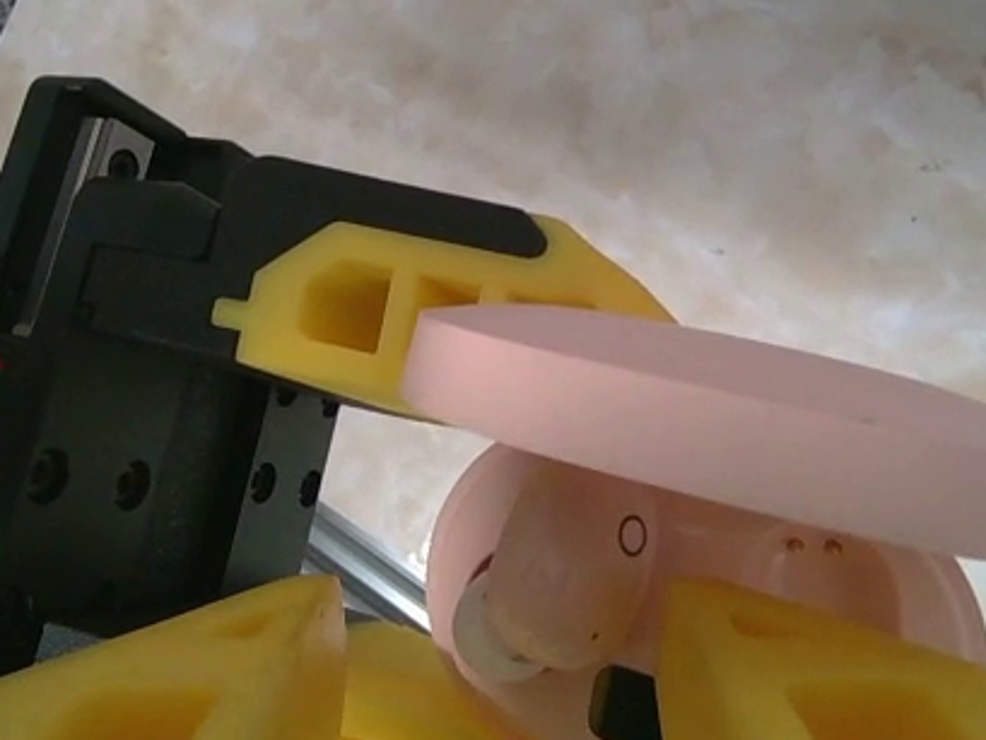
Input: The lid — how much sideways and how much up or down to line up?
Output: You point straight at the lid after moving 17 millimeters to the right and 32 millimeters up.
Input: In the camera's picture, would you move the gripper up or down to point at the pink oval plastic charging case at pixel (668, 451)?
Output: From the wrist cam's viewpoint, getting the tool on the pink oval plastic charging case means going up.
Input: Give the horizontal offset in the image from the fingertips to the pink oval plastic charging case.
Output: Measured left/right from the fingertips, the pink oval plastic charging case sits 12 millimeters to the right.
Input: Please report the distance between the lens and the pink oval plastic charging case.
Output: The pink oval plastic charging case sits 69 millimeters from the camera.
